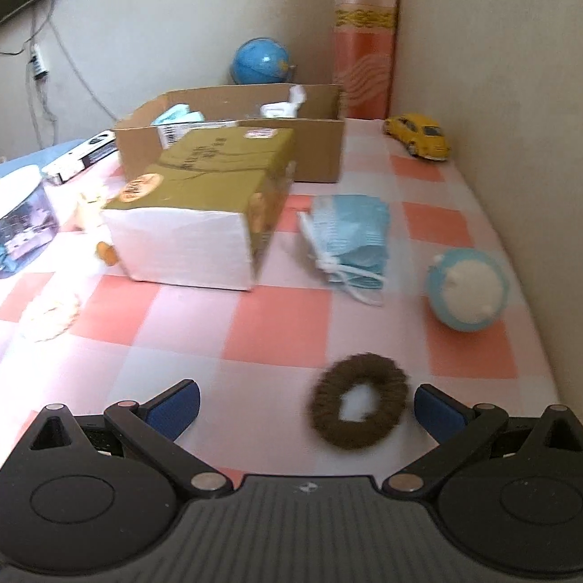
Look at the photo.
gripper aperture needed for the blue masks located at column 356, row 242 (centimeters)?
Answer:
4 cm
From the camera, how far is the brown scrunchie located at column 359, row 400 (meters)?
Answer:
0.15 m
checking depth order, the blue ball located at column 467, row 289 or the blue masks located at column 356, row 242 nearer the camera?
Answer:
the blue ball
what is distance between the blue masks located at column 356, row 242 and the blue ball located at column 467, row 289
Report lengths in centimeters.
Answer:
7 cm
